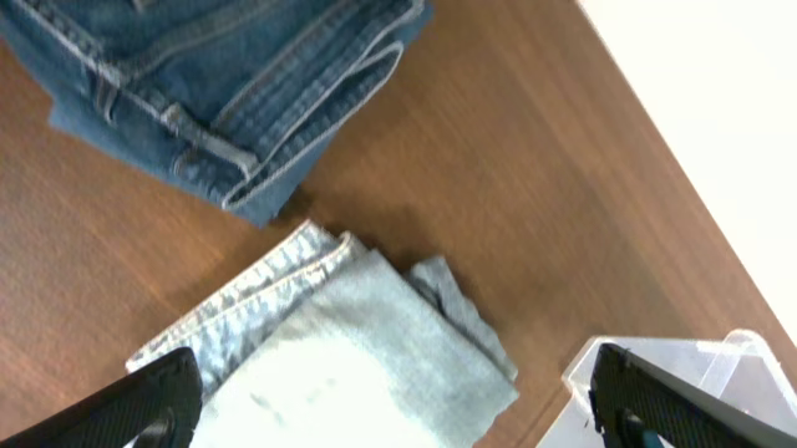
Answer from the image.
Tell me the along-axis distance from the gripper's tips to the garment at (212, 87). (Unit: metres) ~0.19 metres
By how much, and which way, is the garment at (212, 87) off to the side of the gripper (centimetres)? left: 12 centimetres
